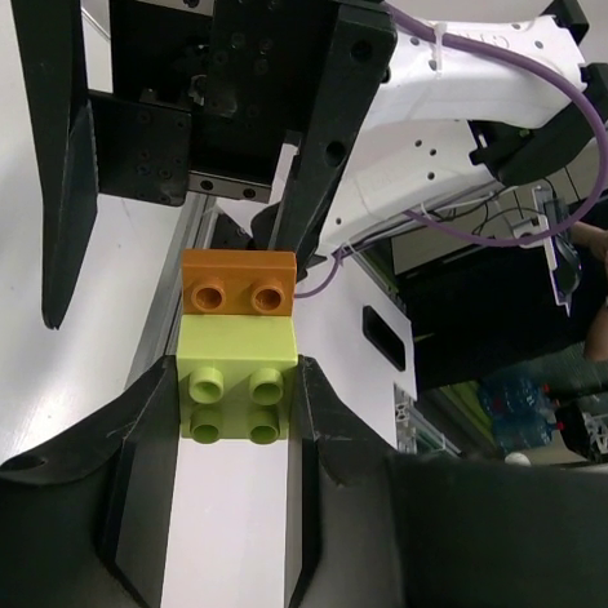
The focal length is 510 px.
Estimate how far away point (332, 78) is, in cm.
16.8
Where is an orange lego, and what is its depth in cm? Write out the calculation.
Pixel: (252, 283)
Opposite edges: (182, 281), (294, 283)
Apparent size = sqrt((294 - 182)**2 + (283 - 281)**2) = 112 px
True size ~ 3.1 cm
Distance from the camera = focal length * true size / apparent size = 510 * 3.1 / 112 = 14.1 cm
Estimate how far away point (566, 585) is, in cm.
3.1
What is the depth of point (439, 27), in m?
0.325
